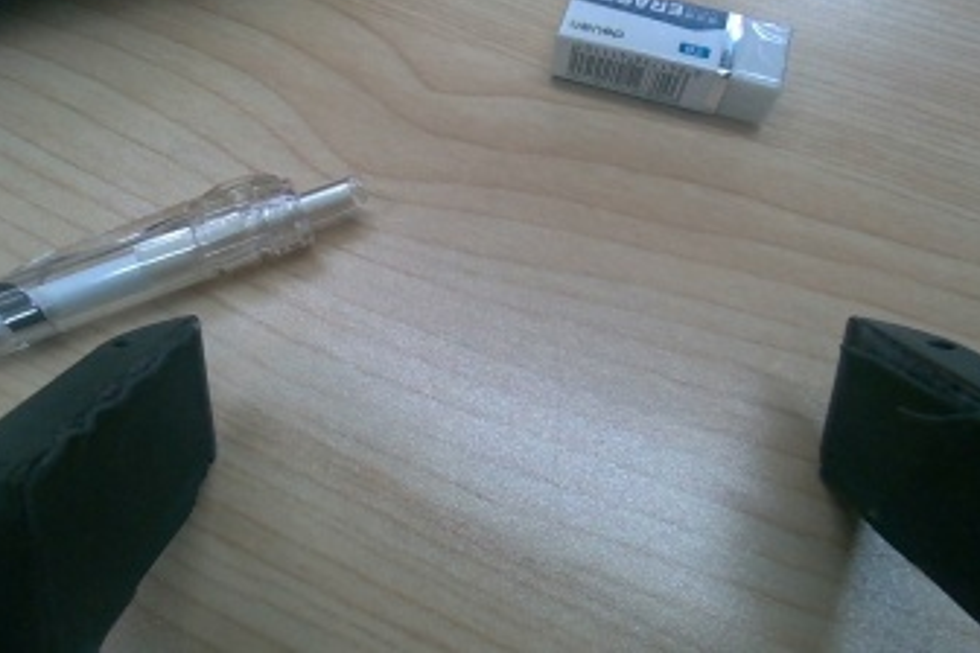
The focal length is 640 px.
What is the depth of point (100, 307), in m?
0.102
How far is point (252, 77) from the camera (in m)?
0.132
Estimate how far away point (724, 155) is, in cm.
12.3
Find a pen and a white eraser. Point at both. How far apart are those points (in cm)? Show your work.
Pen: pixel (249, 223), depth ~ 10.5 cm
White eraser: pixel (660, 48), depth ~ 12.0 cm
Difference across the image ~ 8.1 cm
Depth difference = 12.0 - 10.5 = 1.5 cm
Total distance = sqrt(difference across the image**2 + depth difference**2) = sqrt(8.1**2 + 1.5**2) = 8.2 cm
